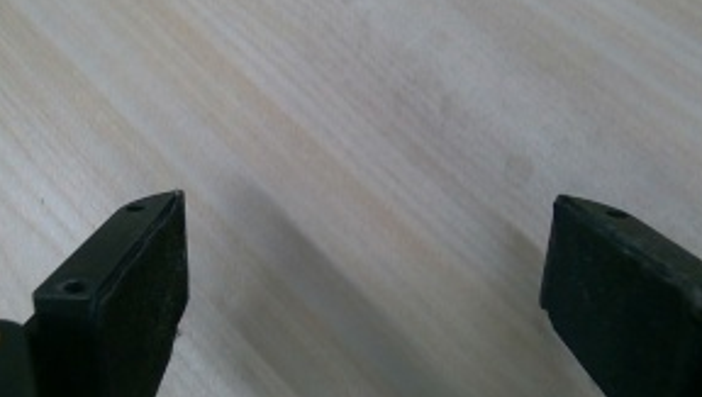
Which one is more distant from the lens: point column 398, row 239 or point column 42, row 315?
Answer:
point column 398, row 239
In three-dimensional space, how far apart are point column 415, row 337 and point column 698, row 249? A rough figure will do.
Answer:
~6 centimeters
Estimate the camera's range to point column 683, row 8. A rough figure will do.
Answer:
~12 centimeters
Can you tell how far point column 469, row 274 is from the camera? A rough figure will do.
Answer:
~12 centimeters
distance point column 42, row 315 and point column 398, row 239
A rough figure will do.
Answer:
~7 centimeters
